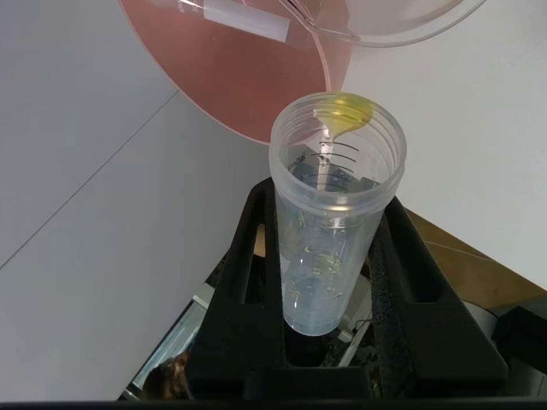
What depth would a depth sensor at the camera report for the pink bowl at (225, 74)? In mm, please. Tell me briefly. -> Somewhere near 276 millimeters.
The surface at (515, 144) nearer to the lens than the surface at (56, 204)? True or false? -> true
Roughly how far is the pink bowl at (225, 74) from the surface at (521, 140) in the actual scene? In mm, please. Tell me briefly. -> I get 207 millimeters.
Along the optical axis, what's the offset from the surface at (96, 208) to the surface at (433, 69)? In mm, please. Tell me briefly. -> Approximately -183 millimeters.
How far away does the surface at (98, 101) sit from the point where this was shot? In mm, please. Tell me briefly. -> Maybe 341 millimeters.
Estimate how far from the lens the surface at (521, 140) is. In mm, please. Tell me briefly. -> Looks like 224 millimeters.
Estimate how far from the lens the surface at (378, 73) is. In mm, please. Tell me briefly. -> It's about 253 millimeters away.
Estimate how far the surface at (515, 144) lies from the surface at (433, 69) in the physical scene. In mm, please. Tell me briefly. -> Roughly 74 millimeters in a straight line.
